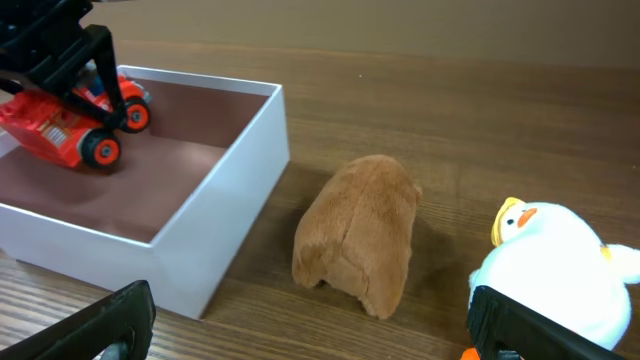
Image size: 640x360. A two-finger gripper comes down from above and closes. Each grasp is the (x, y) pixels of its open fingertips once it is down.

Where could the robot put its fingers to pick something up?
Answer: [[317, 190], [416, 246]]

